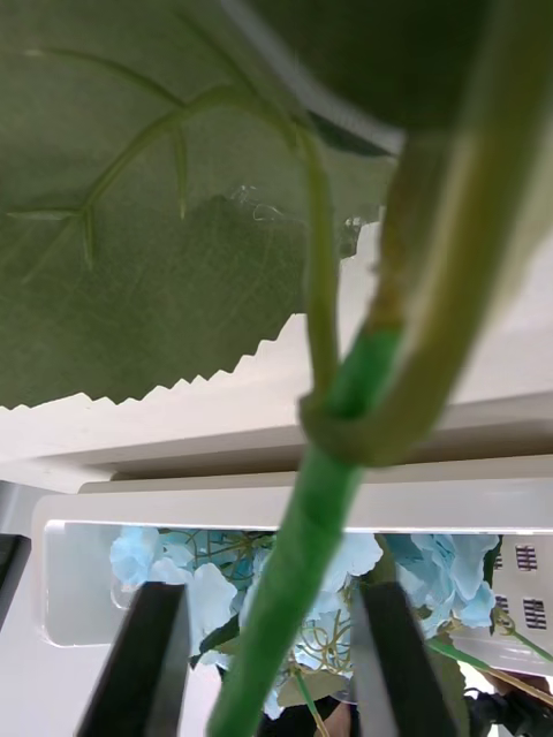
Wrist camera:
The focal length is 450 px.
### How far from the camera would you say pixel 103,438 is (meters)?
0.259 m.

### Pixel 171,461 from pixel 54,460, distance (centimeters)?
10.4 cm.

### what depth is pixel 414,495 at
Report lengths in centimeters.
17.3 cm.

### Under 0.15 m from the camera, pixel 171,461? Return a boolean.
False

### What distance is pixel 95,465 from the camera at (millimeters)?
341 mm.

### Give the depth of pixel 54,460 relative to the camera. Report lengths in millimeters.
335 mm.

